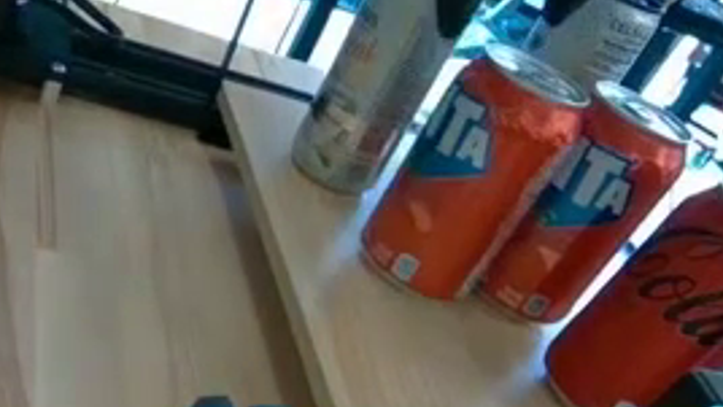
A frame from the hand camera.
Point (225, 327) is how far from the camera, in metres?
0.45 m

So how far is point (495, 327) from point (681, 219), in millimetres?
112 mm

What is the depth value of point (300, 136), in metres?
0.53 m

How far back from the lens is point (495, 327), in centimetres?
49 cm

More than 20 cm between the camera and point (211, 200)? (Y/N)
Y

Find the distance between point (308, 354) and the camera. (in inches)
16 in

